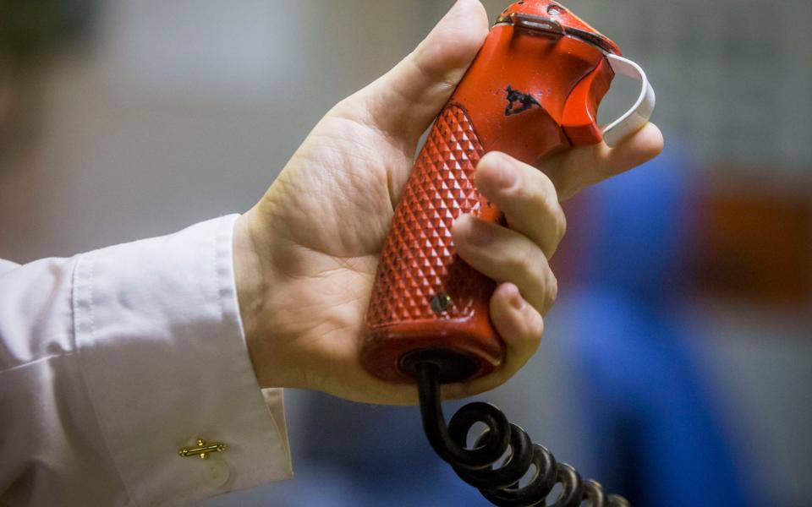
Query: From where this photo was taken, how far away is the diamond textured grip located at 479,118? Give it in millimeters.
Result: 405 mm
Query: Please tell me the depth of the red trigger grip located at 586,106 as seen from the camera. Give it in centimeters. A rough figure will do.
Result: 40 cm
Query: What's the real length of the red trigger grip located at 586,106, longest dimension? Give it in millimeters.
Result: 32 mm
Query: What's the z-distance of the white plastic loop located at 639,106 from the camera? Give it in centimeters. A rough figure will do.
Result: 41 cm
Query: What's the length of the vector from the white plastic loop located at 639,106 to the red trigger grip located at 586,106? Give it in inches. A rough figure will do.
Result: 1 in
